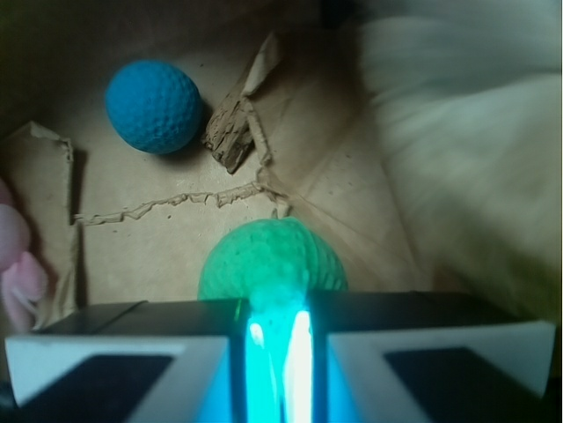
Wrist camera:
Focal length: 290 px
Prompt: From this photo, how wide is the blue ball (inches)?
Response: 1.6 inches

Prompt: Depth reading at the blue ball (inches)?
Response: 4.5 inches

